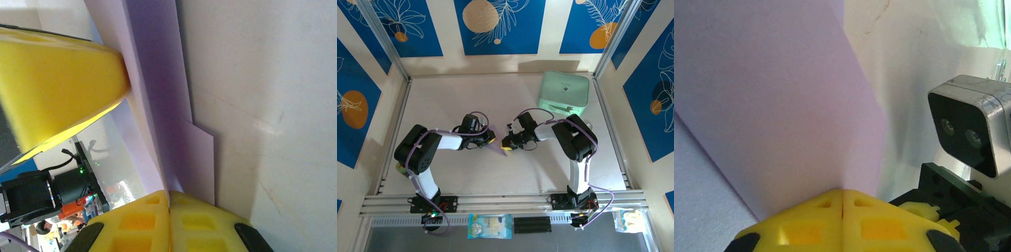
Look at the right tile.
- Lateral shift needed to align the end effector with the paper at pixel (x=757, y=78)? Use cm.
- Left 2.4 cm.
